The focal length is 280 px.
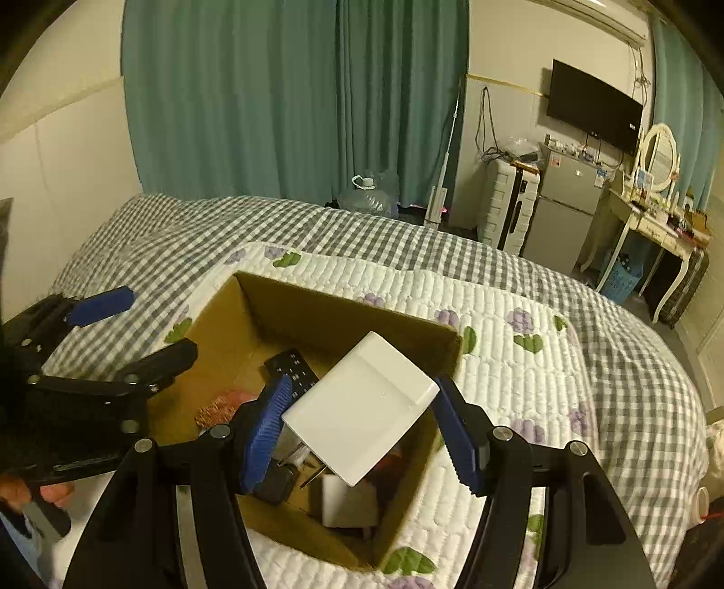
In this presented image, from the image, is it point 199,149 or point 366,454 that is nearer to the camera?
point 366,454

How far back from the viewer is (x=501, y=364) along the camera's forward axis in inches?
11.65

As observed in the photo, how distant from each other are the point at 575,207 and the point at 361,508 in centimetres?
180.7

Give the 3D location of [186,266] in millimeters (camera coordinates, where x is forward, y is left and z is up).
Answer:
(365, 268, 58)

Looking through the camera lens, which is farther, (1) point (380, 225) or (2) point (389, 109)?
(2) point (389, 109)

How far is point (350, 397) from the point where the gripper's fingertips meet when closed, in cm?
3.1

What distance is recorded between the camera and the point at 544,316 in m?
0.341

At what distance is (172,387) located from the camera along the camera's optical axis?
0.201 metres

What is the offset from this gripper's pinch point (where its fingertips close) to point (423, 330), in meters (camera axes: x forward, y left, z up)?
(0.093, -0.048, 0.016)

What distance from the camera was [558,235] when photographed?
137.8cm

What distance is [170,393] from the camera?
0.655 feet

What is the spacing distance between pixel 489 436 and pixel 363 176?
2271mm

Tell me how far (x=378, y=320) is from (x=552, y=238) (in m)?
1.711

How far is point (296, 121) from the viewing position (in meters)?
1.381

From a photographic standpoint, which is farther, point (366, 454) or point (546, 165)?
point (546, 165)

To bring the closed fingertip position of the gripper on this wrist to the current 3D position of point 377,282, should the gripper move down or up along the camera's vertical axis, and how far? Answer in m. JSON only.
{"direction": "up", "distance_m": 0.066}

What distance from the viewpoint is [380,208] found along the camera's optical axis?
1509 millimetres

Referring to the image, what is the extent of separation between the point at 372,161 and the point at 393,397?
7.311ft

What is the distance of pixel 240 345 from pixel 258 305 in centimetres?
5.3

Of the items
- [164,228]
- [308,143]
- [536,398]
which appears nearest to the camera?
[536,398]

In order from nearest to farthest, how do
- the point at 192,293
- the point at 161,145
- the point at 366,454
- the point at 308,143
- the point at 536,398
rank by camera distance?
the point at 366,454, the point at 536,398, the point at 192,293, the point at 161,145, the point at 308,143

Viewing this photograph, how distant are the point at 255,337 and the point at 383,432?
0.264 meters

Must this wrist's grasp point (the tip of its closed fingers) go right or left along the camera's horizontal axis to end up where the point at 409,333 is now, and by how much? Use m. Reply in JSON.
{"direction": "right", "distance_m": 0.038}

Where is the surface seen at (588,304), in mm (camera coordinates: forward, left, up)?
(335, -359, 0)

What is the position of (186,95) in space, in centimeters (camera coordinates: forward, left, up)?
(70.3, 69.8, 83.0)

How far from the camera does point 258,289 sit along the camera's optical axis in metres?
0.265

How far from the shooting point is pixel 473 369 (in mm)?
297
